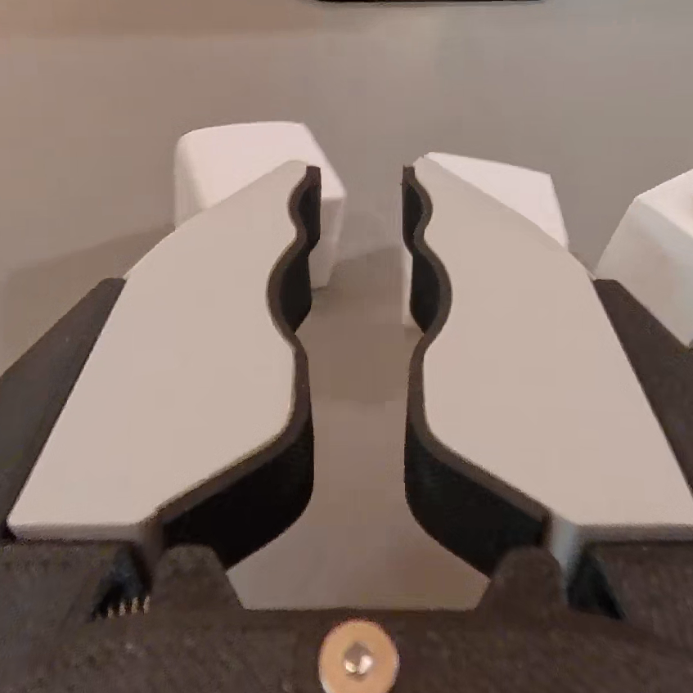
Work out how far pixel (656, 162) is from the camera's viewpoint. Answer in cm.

~35.1 cm.

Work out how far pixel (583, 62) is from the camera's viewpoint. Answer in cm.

~41.7 cm.

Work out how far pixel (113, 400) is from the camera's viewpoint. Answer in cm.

~8.0 cm.

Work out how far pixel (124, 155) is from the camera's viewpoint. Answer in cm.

~29.3 cm.

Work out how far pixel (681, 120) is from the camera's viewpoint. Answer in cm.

~38.4 cm.

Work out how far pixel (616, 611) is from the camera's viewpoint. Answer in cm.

~6.3 cm.

